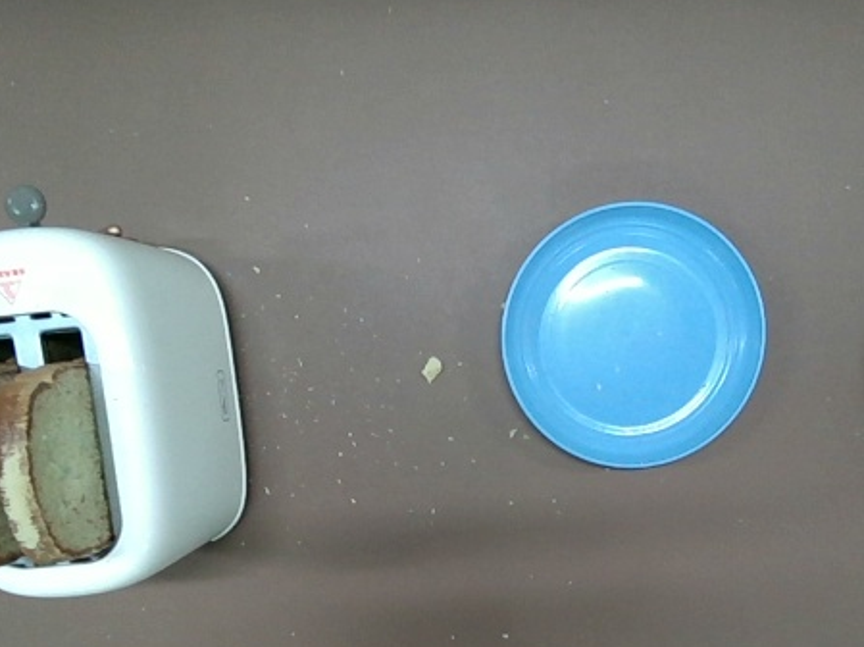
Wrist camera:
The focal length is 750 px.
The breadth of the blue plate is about 198 millimeters.
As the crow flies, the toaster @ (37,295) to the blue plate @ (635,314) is 404 millimeters.
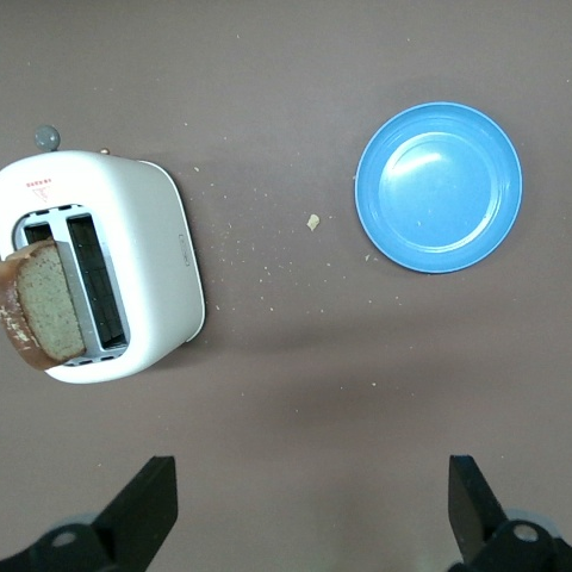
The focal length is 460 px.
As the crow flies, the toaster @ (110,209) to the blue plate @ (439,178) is 365 millimeters.
